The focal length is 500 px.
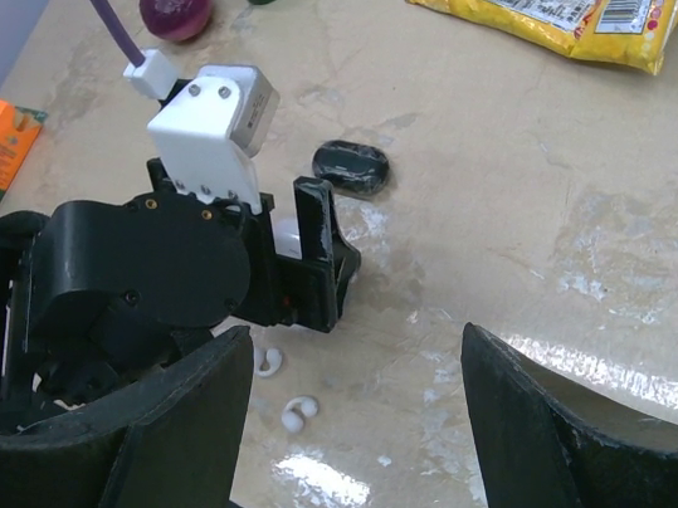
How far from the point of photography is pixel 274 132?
0.46 m

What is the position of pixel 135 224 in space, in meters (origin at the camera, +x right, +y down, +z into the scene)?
(-0.074, -0.011, 0.183)

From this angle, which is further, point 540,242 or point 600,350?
point 540,242

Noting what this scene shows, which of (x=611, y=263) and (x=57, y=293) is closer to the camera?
(x=57, y=293)

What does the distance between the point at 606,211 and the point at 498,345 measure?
0.860 feet

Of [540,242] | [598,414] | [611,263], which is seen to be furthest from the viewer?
[540,242]

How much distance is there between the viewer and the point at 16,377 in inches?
7.83

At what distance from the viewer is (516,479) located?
93 mm

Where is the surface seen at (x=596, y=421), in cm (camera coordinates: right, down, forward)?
(3.9, 2.5, 7.2)

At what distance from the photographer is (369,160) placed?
15.25 inches

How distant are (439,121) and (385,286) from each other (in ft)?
0.47

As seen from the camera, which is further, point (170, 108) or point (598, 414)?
point (170, 108)

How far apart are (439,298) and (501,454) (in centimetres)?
25.4

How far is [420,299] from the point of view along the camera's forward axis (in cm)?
35.9

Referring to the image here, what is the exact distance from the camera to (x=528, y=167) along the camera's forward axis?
1.190 feet

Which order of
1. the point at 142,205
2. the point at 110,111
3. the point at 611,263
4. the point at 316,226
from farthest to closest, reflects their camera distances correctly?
the point at 110,111 > the point at 611,263 > the point at 316,226 > the point at 142,205

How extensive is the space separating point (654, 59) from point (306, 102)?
10.94 inches

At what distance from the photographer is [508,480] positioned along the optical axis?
0.10 m

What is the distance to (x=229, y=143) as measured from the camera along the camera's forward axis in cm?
23.9

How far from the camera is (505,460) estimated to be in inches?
3.97

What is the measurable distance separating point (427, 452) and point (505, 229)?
16.5 centimetres

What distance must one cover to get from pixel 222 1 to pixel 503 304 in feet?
1.49

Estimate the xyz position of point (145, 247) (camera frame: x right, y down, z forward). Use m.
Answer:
(-0.070, -0.002, 0.182)
